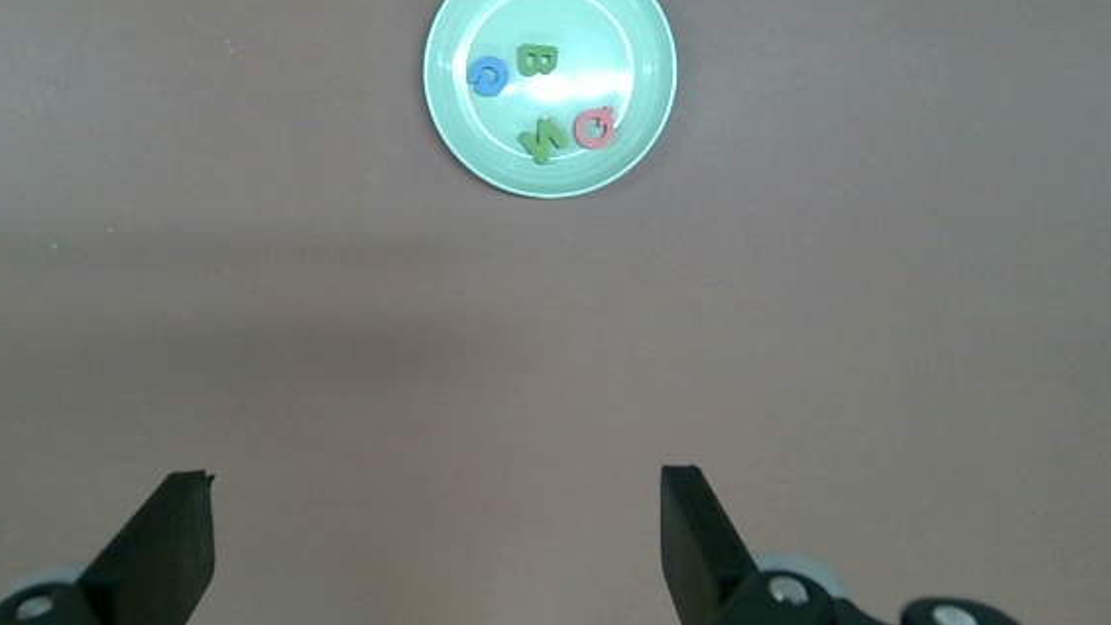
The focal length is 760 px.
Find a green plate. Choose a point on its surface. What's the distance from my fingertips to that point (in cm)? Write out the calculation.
Where the fingertips would meet: pixel (436, 480), depth ≈ 16.4 cm
Green plate: pixel (549, 54), depth ≈ 61.3 cm
Ahead = object depth − fingertip depth = 61.3 − 16.4 = 44.9 cm
Right of the fingertips ≈ 6.1 cm
Down from the fingertips ≈ -18.0 cm
Distance = √(ahead² + right² + down²) = √(44.9² + 6.1² + (-18.0)²) = 48.8 cm
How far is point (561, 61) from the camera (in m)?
0.614
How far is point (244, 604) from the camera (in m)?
0.660
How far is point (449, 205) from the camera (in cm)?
63.0
